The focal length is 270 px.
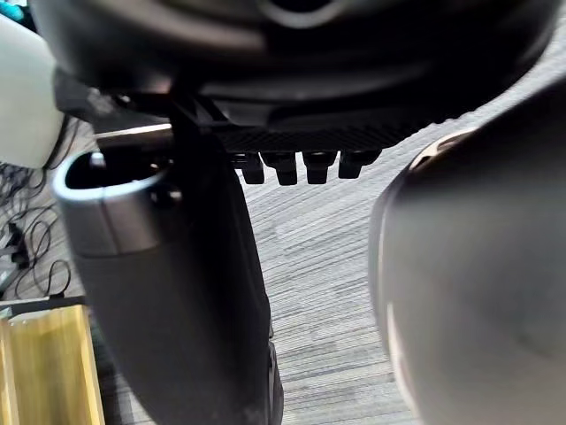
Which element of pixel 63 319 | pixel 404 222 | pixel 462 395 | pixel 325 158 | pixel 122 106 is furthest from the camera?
pixel 63 319

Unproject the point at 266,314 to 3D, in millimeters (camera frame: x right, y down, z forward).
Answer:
(-6, 27, 73)

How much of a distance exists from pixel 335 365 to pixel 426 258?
1.579 feet

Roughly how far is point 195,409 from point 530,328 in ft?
0.46

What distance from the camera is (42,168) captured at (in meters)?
1.07

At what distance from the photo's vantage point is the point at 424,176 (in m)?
0.13

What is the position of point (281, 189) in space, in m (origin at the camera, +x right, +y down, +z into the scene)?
(-0.018, -0.069, 0.657)

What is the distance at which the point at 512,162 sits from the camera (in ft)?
0.30

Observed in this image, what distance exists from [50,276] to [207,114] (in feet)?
4.13

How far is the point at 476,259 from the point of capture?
136 mm

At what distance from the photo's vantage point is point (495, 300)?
128 millimetres

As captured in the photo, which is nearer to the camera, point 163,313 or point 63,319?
point 163,313

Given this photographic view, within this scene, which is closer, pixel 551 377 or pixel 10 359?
pixel 551 377

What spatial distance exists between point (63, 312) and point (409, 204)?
93.1cm

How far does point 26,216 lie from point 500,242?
1.52 m

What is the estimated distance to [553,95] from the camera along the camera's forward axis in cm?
12.7

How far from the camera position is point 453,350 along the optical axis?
14.2 cm

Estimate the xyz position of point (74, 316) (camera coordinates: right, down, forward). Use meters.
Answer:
(-0.598, 0.277, 0.733)

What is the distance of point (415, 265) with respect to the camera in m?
0.17

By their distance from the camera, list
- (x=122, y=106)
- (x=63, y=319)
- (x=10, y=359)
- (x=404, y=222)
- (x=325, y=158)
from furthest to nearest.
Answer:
(x=63, y=319), (x=10, y=359), (x=404, y=222), (x=325, y=158), (x=122, y=106)

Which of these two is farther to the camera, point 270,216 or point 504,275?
point 270,216

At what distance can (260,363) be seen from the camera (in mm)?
69

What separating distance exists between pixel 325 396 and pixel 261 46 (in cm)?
65.3
